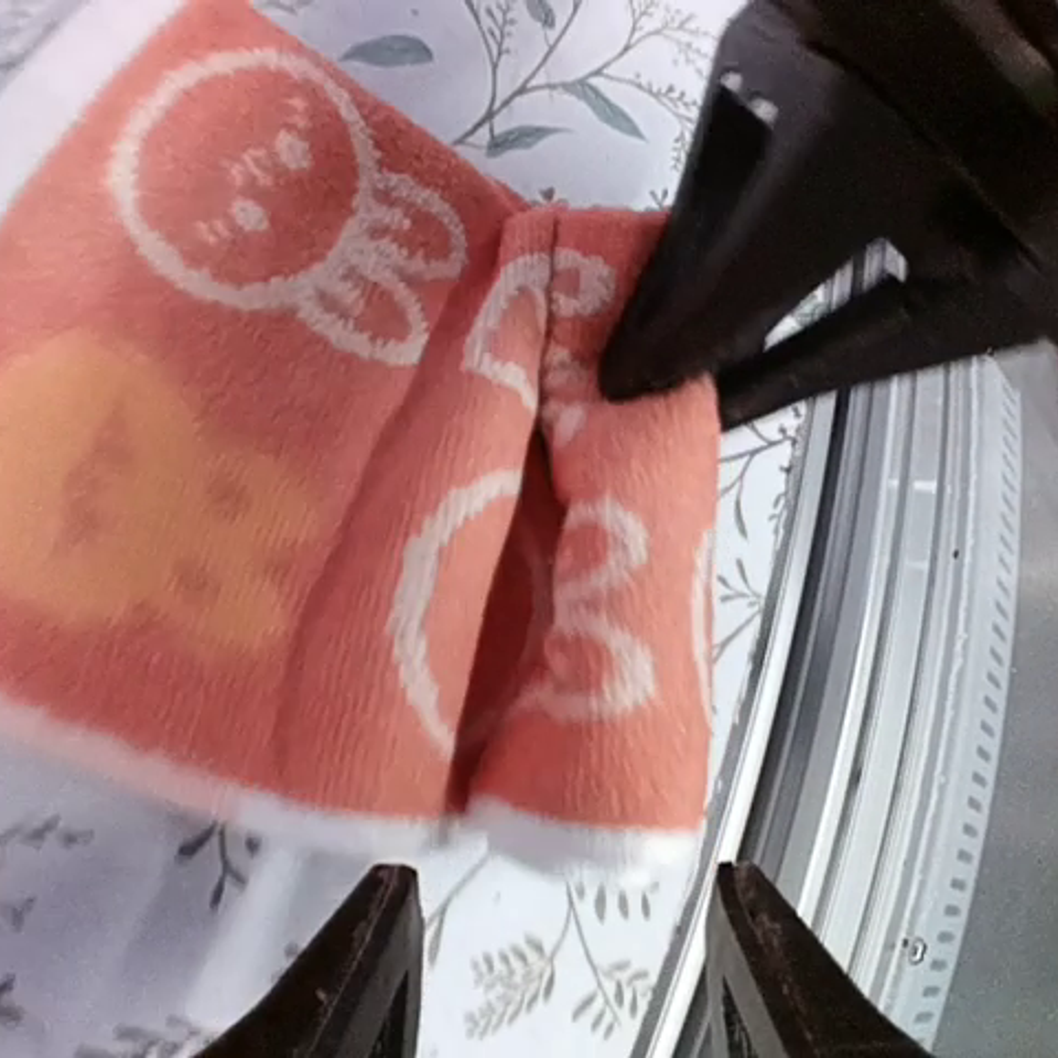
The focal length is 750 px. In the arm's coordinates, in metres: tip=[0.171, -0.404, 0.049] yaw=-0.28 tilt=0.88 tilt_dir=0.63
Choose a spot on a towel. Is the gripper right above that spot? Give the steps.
Towel: pixel (265, 512)
Where the gripper would land: (488, 867)
Offset right in the picture ≈ -0.035 m
Offset up in the picture ≈ 0.056 m
Picture right, in the arm's axes = (cos(yaw), sin(yaw)) = (cos(-0.28), sin(-0.28)) = (0.961, -0.276)
Picture up, in the arm's axes = (-sin(yaw), cos(yaw)) = (0.276, 0.961)
Move = offset right · picture right + offset up · picture up = -0.035 · (0.961, -0.276) + 0.056 · (0.276, 0.961) = (-0.018, 0.063) m
New position = tip + move = (0.171, -0.404) + (-0.018, 0.063) = (0.153, -0.341) m
Distance to move = √((-0.018)² + 0.063²) = 0.066 m
Lined up (within 0.02 m)? 0.066 ≥ 0.02, so no
